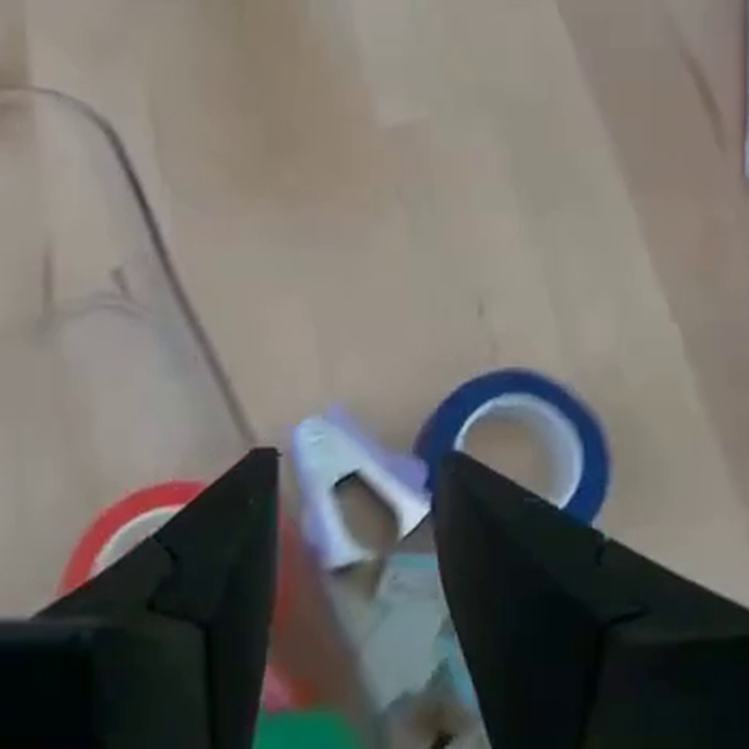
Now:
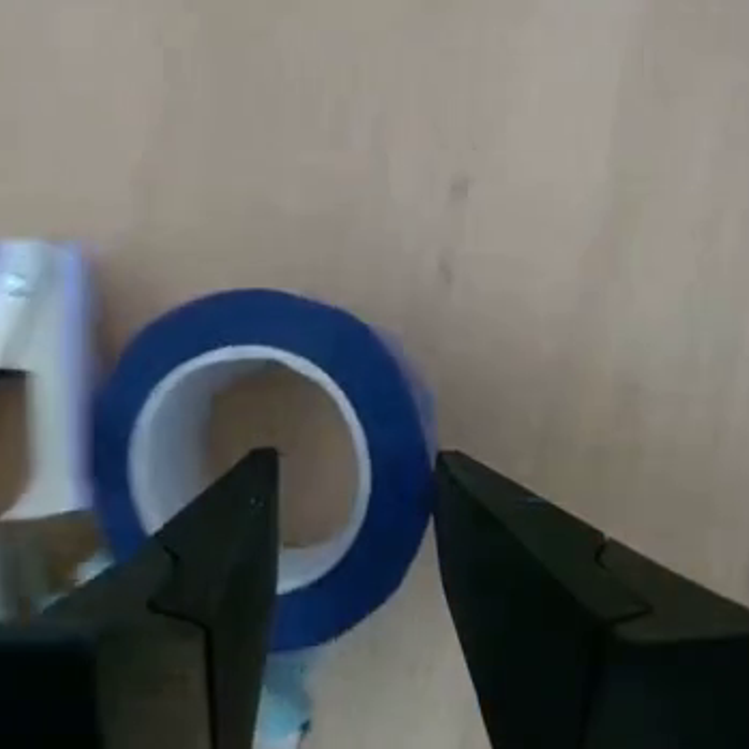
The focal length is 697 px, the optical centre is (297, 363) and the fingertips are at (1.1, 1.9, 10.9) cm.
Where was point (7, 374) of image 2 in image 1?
[346, 478]
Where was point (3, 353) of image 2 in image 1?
[337, 469]
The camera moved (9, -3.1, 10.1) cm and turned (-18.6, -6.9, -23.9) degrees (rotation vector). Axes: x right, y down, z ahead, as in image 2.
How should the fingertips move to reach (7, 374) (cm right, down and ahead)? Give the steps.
Match in image 1: (346, 478)
Lens distortion: small
Corrected for the turn = (346, 478) rotated by (18.6, 6.9, 23.9) degrees = (425, 284)
Parallax in x = 425 − 7 = 418 px
Pixels from centre = 425 − 297 = 128 px
Depth = (focal length × move right − pixels from centre × move ahead) ÷ parallax = (697 × 9 − 128 × 10.1) ÷ 418 = (6273 − 1292.8) ÷ 418 = 4980.2 ÷ 418 = 11.9 cm
Right of the camera = (x − centre x) × depth ÷ focal length = (7 − 297) × 11.9 ÷ 697 = -5.0 cm
Down from the camera = (y − centre y) × depth ÷ focal length = (374 − 363) × 11.9 ÷ 697 = 0.2 cm
Offset = (right, down, depth) − fingertips = (-5.0, 0.2, 11.9) − (1.1, 1.9, 10.9) = (-6.1, -1.7, 1.0) cm
Between the fingers? no
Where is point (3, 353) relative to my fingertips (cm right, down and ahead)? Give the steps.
Match in image 1: (337, 469)
Lens distortion: small
Corrected for the turn = (337, 469) rotated by (18.6, 6.9, 23.9) degrees = (420, 272)
Parallax in x = 420 − 3 = 417 px
Pixels from centre = 420 − 297 = 123 px
Depth = (focal length × move right − pixels from centre × move ahead) ÷ parallax = (697 × 9 − 123 × 10.1) ÷ 417 = (6273 − 1242.3) ÷ 417 = 5030.7 ÷ 417 = 12.1 cm
Right of the camera = (x − centre x) × depth ÷ focal length = (3 − 297) × 12.1 ÷ 697 = -5.1 cm
Down from the camera = (y − centre y) × depth ÷ focal length = (353 − 363) × 12.1 ÷ 697 = -0.2 cm
Offset = (right, down, depth) − fingertips = (-5.1, -0.2, 12.1) − (1.1, 1.9, 10.9) = (-6.2, -2.1, 1.2) cm
Between the fingers? no
